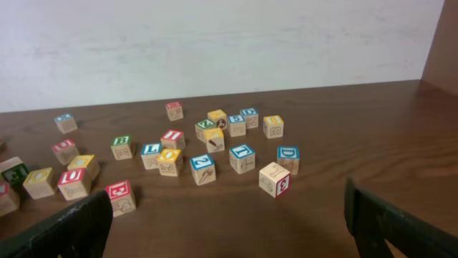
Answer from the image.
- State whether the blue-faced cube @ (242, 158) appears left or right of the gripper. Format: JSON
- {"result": "right"}
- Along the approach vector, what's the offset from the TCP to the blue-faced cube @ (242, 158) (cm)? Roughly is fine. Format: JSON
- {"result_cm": 22}
